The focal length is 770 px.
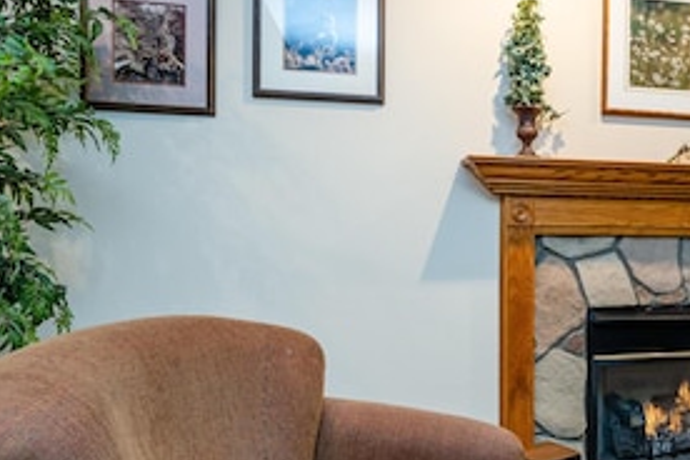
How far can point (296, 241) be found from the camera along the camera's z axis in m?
2.82

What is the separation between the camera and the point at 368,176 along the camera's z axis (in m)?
2.84

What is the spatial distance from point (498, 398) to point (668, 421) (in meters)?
0.79

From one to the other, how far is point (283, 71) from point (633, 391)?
5.95 feet

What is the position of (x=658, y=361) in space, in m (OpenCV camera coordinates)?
(1.25, 0.52, 2.89)

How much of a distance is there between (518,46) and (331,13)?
2.18 feet

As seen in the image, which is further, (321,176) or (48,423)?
(321,176)

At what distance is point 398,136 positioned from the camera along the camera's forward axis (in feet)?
9.35

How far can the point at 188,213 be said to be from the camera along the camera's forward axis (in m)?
2.81

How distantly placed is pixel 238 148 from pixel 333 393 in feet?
3.01

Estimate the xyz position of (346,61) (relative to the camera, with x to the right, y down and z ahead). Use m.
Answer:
(0.03, -0.59, 2.84)

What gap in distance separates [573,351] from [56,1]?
2.00m

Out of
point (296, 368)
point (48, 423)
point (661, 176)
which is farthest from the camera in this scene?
point (661, 176)

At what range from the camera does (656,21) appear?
9.54 ft

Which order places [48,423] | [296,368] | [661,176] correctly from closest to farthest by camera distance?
[48,423], [296,368], [661,176]

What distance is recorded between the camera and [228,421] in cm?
167

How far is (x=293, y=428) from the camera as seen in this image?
1.75 metres

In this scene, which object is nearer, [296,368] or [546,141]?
[296,368]

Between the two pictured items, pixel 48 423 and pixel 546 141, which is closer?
pixel 48 423

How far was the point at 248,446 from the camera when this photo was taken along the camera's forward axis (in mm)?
1671

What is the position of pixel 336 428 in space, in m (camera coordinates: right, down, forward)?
(-0.01, 0.46, 1.80)

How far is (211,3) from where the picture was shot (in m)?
2.82

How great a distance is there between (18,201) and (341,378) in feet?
3.72
